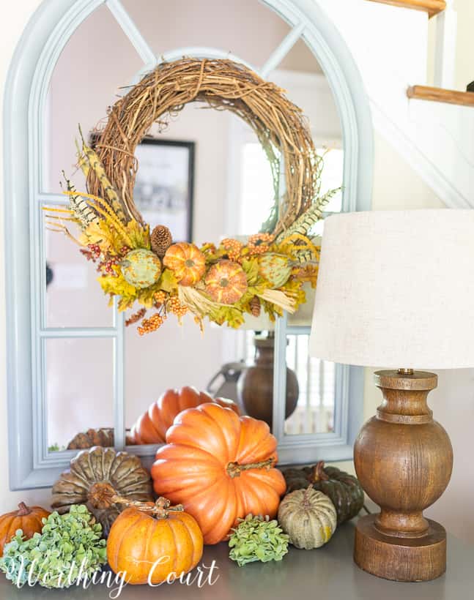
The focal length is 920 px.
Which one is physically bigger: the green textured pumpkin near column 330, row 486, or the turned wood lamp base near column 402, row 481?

the turned wood lamp base

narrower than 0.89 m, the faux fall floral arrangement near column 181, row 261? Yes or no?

yes

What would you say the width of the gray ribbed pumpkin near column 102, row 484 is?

0.19 m

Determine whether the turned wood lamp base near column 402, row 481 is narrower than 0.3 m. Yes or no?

yes

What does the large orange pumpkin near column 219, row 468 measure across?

0.26 m

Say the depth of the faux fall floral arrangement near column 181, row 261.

1.78 m

